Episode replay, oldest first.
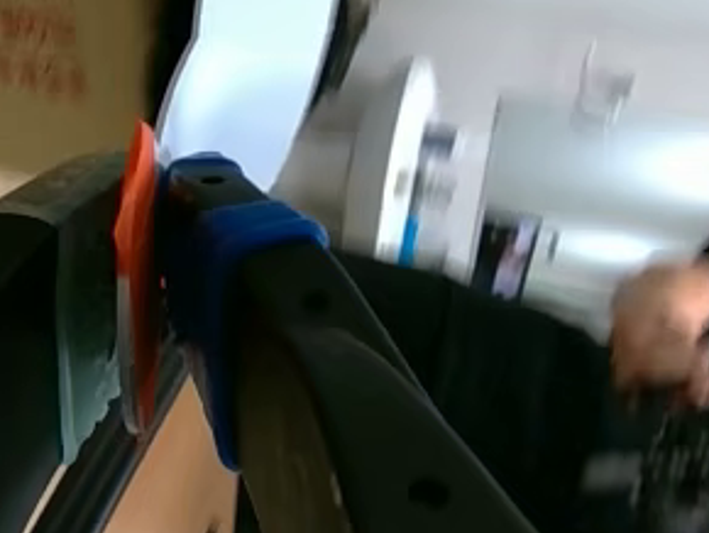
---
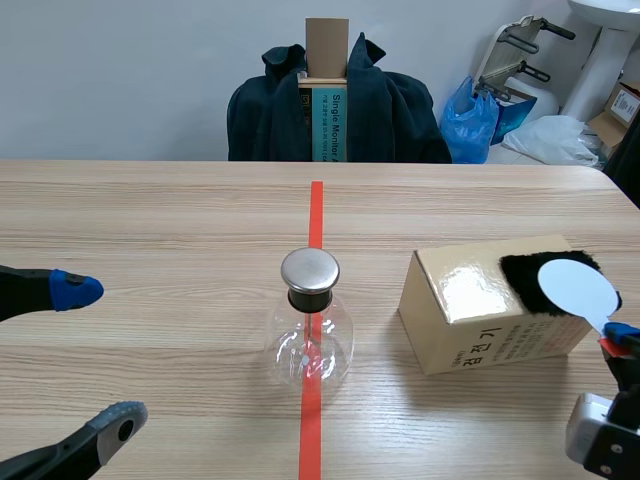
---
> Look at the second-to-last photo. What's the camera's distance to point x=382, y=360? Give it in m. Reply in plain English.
The z-distance from the camera to point x=382, y=360 is 0.08 metres.
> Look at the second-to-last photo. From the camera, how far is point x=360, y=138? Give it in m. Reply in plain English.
The camera sees point x=360, y=138 at a depth of 2.19 metres.
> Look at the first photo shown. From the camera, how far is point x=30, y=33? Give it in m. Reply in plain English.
Point x=30, y=33 lies at roughly 0.14 metres from the camera.
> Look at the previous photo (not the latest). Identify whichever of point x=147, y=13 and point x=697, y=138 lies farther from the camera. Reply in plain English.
Measured from the camera, the farther of point x=147, y=13 and point x=697, y=138 is point x=697, y=138.
